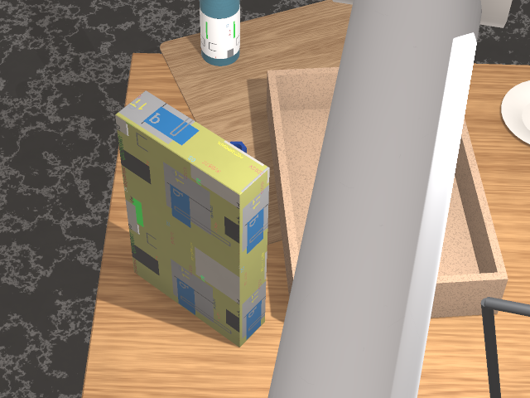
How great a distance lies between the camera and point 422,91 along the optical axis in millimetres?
620

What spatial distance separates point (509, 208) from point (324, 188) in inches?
38.70

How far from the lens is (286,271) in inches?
57.47

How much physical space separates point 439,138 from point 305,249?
0.095m

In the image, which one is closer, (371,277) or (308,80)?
(371,277)

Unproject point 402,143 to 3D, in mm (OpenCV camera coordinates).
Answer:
(73, -30, 608)

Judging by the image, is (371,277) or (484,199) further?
(484,199)

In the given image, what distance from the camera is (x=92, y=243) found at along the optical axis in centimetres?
242.4

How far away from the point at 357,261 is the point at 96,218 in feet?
6.324

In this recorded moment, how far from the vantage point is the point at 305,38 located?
1.758m

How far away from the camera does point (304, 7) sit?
5.922ft

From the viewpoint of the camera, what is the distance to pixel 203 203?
4.065ft

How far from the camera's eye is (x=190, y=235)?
1.305 metres

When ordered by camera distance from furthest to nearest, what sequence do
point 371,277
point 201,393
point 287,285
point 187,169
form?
point 287,285 > point 201,393 > point 187,169 > point 371,277

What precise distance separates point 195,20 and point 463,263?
155.7 cm

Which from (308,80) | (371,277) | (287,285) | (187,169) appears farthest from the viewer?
(308,80)

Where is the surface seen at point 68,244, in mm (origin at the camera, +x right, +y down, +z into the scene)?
(-418, 96, 2421)

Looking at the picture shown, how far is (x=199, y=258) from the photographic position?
1.325 meters

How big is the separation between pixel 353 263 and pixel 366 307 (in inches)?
0.95

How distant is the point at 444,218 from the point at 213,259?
70.3 cm

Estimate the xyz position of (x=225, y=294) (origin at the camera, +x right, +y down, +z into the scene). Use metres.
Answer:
(-0.046, 0.112, 1.339)

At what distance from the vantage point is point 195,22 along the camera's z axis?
113.16 inches

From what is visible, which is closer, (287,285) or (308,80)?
(287,285)
